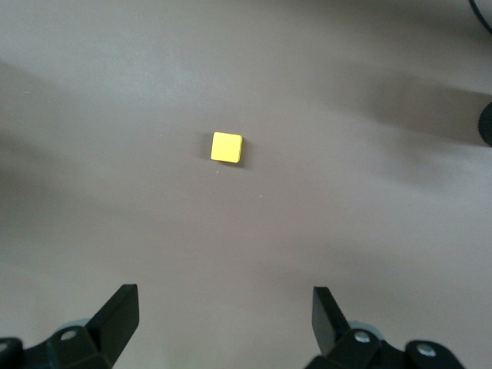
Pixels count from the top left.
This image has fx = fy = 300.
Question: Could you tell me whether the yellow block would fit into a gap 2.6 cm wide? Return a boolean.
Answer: False

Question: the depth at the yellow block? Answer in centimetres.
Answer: 53.3 cm

